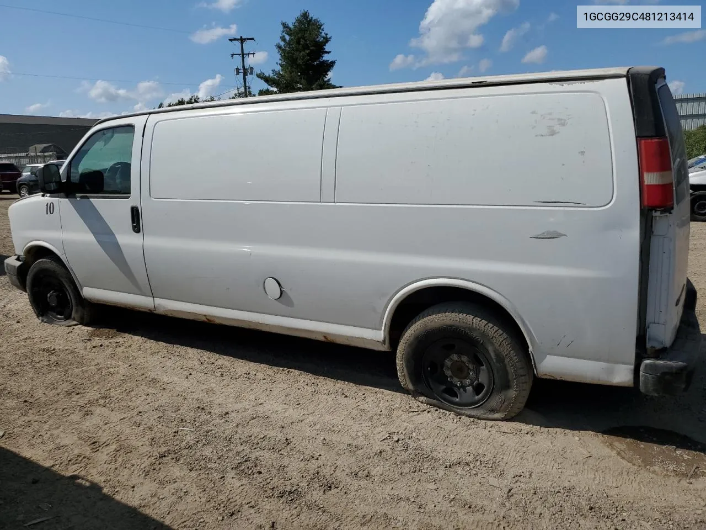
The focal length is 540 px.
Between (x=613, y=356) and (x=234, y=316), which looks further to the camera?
(x=234, y=316)

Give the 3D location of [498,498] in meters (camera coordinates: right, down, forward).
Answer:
(0.75, 1.20, 2.79)

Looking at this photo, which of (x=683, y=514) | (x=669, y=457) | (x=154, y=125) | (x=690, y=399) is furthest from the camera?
(x=154, y=125)

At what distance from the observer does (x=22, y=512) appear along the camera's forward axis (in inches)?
109

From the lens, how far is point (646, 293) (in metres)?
2.93

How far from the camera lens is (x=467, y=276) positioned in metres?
3.33

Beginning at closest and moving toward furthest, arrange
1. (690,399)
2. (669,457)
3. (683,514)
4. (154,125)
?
(683,514) → (669,457) → (690,399) → (154,125)

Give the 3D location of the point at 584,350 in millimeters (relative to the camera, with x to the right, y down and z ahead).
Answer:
(1325, 491, 3098)

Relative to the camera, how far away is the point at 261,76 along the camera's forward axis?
121 feet

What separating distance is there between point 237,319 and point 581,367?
8.45 feet

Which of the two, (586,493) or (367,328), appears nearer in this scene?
(586,493)

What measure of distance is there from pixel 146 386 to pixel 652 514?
3.47 m

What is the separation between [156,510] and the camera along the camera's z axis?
2.77 m

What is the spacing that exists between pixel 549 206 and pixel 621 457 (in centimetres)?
151

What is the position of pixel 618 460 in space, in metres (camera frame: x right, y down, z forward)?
(1.51, 1.12, 3.09)

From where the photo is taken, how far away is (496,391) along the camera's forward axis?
11.3ft

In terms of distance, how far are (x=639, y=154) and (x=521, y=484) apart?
6.09ft

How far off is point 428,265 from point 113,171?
310cm

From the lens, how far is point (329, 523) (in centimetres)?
264

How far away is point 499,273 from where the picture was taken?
322 centimetres

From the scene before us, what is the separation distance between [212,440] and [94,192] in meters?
2.80

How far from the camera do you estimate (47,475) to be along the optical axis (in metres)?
3.10

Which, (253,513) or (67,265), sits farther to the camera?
(67,265)
